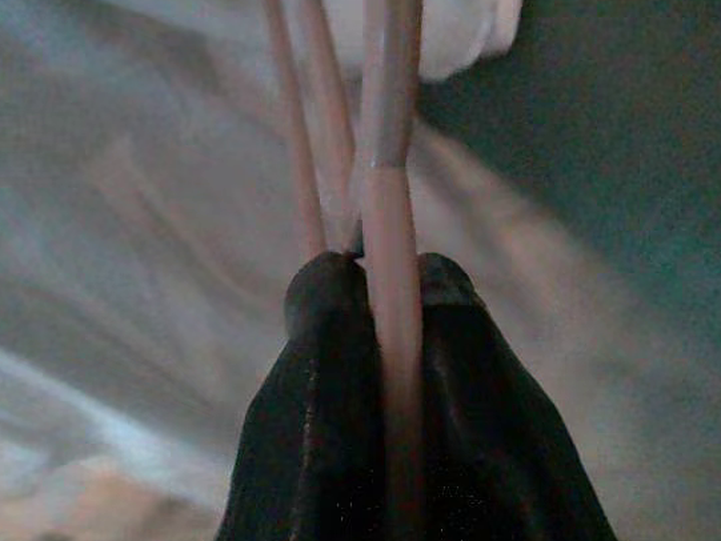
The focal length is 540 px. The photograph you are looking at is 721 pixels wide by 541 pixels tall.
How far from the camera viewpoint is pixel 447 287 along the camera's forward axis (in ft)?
0.248

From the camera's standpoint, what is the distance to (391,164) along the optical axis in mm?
74

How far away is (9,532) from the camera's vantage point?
33.74 inches

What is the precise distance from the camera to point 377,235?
0.074 metres

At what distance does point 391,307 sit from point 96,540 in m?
1.008

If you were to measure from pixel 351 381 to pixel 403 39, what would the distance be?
42 mm

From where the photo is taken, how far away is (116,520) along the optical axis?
861 millimetres

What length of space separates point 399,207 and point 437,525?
1.58 inches

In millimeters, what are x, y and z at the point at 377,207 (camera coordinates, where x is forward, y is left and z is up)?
(75, -2, 9)

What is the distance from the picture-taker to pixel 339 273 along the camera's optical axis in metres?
0.076

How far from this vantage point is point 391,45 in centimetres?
6.6

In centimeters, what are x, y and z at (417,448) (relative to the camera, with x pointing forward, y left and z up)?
(6.5, -0.7, -2.1)

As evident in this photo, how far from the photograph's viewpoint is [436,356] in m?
0.066

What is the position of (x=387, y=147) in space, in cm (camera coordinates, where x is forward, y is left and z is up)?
(7.3, -0.3, 1.7)

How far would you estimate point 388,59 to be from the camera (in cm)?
6.7
